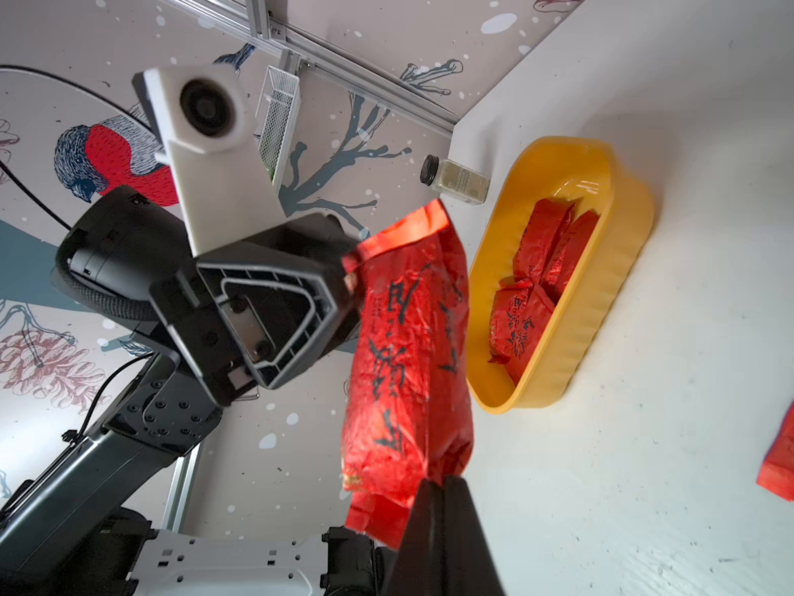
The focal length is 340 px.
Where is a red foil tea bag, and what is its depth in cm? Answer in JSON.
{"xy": [408, 434], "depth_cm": 9.4}
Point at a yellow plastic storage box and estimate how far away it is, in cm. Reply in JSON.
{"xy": [570, 169], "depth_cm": 35.7}
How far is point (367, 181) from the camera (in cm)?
76.5
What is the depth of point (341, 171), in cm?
74.5
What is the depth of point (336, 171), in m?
0.740
